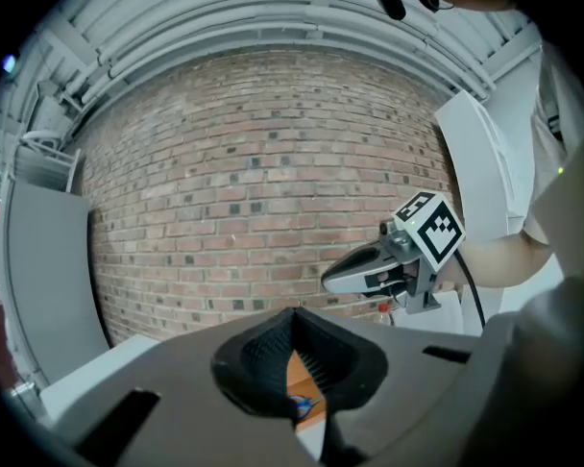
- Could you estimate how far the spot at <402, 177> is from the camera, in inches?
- It's about 21.5 inches away.
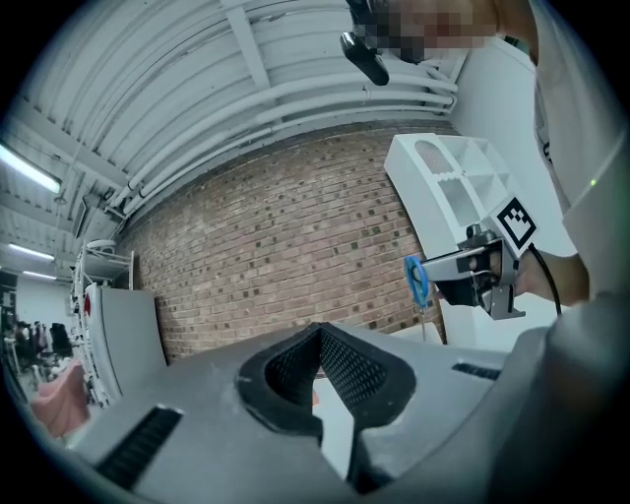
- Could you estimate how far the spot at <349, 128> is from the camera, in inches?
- It's about 43.1 inches away.
